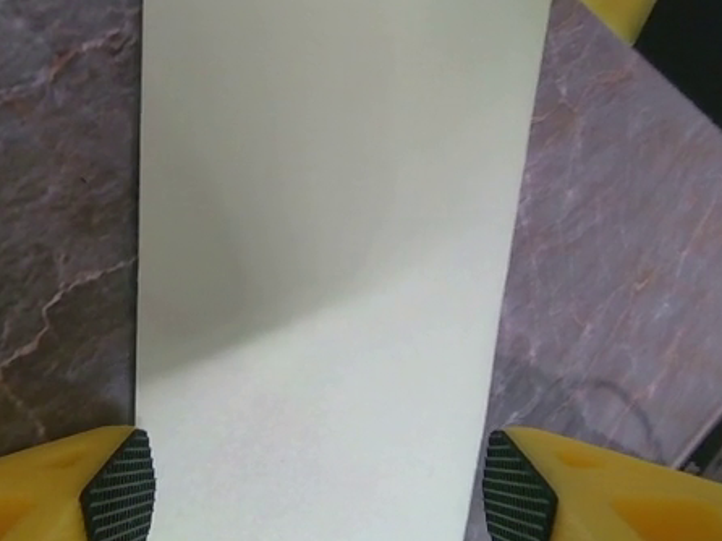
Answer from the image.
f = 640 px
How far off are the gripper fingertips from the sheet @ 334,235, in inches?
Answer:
1.4
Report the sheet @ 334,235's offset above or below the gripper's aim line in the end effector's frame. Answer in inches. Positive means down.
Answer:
-0.8
